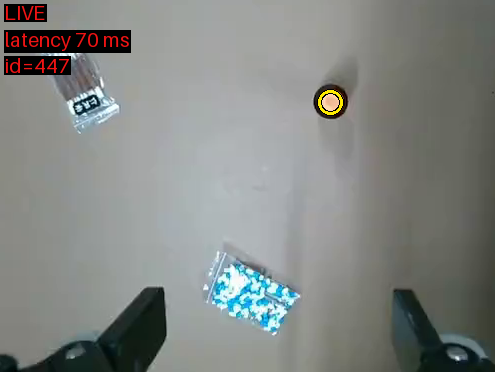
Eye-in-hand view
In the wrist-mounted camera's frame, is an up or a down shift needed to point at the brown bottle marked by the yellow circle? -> It has to go up to point at the brown bottle marked by the yellow circle.
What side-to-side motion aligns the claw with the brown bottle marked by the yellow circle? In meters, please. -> My estimate is 0.038 m to the right.
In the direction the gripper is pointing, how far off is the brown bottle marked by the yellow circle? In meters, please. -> Estimated 0.333 m.
